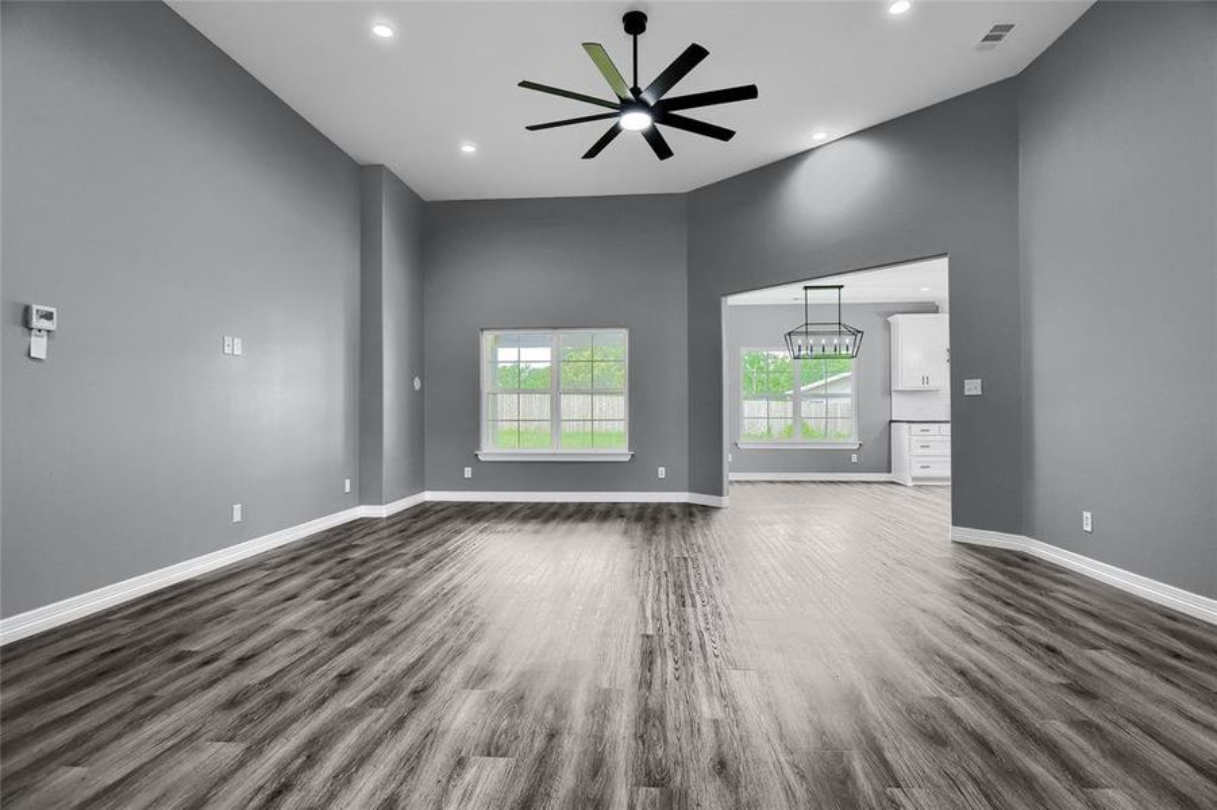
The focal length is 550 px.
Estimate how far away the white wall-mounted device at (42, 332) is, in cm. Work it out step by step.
Endpoints: (41, 304), (41, 361)
Physical size ≈ 25.7 cm
Apparent size = 361 - 304 = 57 px
Distance = focal length * physical size / apparent size = 550 * 25.7 / 57 = 248.0 cm
